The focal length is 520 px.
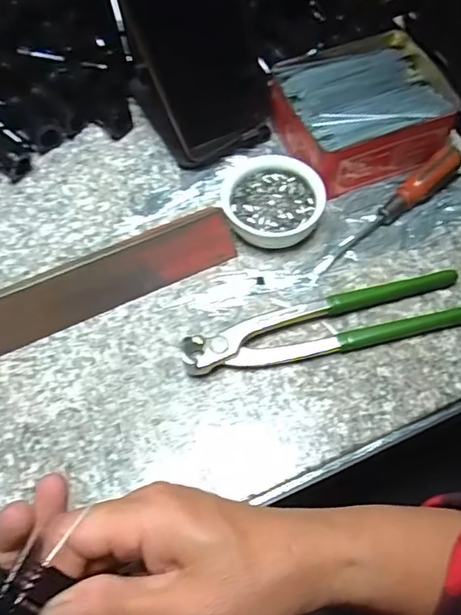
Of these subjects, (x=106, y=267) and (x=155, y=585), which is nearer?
(x=155, y=585)

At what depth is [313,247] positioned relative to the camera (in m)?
0.391

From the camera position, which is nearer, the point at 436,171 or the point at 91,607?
the point at 91,607

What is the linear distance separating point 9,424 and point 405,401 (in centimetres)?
25.4

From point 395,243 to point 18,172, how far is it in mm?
295

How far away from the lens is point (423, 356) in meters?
0.344

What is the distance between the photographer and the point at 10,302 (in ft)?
1.167

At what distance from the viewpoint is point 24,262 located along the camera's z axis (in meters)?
0.400

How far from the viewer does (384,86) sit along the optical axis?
425 mm

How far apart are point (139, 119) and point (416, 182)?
23.7cm

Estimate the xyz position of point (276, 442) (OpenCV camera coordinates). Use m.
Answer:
(0.029, 0.085, 0.319)

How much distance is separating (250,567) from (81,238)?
288 millimetres

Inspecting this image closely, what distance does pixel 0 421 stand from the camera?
33.8 cm

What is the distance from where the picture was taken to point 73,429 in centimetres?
33.2

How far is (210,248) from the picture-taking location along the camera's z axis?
384mm

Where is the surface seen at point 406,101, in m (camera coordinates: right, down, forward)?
(0.139, -0.160, 0.417)

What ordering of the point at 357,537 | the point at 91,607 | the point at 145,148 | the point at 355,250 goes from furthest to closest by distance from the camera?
the point at 145,148
the point at 355,250
the point at 357,537
the point at 91,607

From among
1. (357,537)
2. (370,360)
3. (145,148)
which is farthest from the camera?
(145,148)

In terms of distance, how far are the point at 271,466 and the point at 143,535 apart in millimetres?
128

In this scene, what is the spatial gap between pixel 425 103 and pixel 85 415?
0.341m

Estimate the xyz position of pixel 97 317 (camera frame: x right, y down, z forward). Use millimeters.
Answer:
(-91, 8, 372)

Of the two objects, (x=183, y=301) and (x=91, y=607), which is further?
(x=183, y=301)

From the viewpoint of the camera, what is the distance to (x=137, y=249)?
0.372 metres
